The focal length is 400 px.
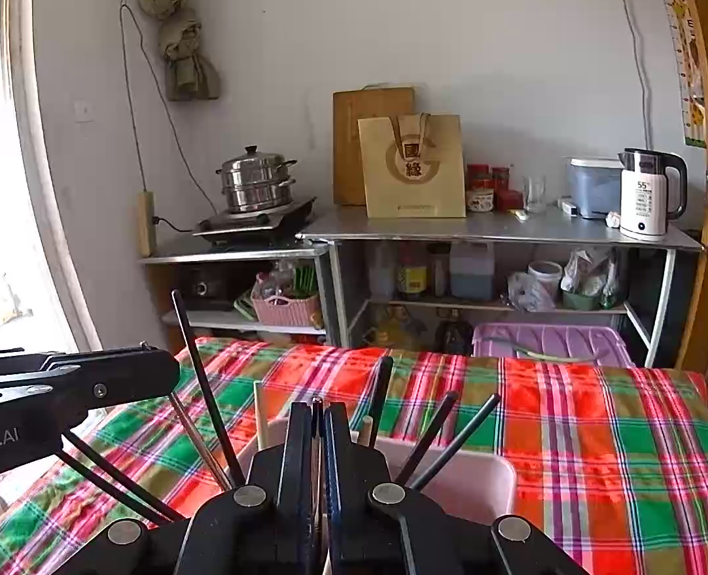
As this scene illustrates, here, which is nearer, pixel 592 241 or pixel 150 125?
pixel 592 241

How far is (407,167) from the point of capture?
3.907ft

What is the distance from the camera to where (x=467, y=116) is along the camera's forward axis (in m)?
1.326

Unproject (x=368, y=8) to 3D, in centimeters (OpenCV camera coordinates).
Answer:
(8.2, -105.5, 125.9)

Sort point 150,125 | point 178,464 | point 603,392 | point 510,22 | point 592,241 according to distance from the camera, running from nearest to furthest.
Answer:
point 178,464, point 603,392, point 592,241, point 510,22, point 150,125

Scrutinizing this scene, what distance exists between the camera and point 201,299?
57.70 inches

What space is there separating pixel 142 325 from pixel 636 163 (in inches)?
67.59

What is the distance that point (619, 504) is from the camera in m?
0.265

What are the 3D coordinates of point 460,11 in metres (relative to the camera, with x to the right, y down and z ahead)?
(0.413, -1.002, 1.175)

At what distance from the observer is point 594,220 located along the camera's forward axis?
111.4cm

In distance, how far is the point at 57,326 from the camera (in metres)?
1.166

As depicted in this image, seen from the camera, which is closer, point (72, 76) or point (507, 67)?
point (72, 76)

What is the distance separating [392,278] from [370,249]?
13.7 cm

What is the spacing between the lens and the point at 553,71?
3.817ft

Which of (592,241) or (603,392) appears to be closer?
(603,392)

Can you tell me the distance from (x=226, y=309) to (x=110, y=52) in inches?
42.61

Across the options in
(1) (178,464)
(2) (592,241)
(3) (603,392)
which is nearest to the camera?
(1) (178,464)

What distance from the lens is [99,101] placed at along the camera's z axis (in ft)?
3.558

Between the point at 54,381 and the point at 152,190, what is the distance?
149.8 centimetres

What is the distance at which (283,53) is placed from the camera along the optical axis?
1.403m

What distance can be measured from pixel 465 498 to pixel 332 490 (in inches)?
6.08

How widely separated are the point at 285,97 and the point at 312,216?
0.501 m

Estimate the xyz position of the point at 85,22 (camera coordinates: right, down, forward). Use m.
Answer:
(-0.892, -0.958, 0.939)
